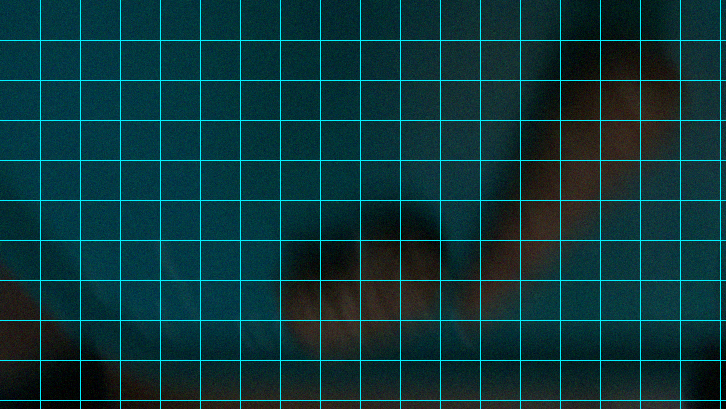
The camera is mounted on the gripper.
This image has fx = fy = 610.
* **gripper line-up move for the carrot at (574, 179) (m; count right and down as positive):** (0.041, -0.005)
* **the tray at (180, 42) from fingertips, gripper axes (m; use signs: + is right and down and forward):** (-0.065, -0.026, 0.105)
